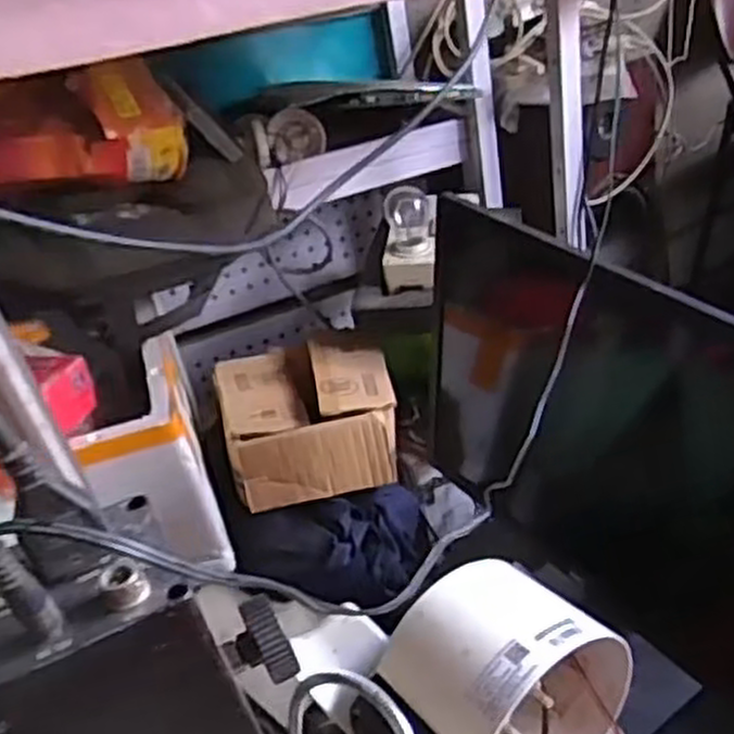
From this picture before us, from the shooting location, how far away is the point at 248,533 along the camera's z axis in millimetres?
1065

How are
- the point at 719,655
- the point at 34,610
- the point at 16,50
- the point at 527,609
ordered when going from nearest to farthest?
the point at 34,610 < the point at 527,609 < the point at 16,50 < the point at 719,655

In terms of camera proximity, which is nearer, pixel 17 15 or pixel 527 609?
pixel 527 609

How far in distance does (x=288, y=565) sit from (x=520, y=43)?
0.840 m

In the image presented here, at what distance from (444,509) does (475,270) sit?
1.174ft

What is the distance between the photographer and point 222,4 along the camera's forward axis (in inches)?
23.94

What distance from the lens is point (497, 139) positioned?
50.55 inches

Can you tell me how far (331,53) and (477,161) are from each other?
0.325 m

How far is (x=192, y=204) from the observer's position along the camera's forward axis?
42.61 inches

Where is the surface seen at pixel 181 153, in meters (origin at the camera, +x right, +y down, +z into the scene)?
(-0.207, -0.246, 1.087)

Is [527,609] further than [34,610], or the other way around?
[527,609]

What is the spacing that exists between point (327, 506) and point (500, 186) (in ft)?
1.901

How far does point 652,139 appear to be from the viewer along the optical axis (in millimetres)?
1374

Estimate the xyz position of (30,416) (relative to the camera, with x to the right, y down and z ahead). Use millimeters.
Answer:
(-129, 22, 364)

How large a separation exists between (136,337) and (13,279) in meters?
0.130

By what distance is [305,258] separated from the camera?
1.498 meters

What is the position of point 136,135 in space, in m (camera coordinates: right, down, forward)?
(-0.243, -0.250, 1.026)

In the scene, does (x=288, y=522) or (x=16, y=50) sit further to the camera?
(x=288, y=522)

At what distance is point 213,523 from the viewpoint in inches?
39.13

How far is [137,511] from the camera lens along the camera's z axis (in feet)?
0.858

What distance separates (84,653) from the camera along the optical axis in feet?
0.732

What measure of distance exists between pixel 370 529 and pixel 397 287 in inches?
12.63

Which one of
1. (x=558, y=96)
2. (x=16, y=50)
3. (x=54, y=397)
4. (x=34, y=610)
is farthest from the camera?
(x=558, y=96)
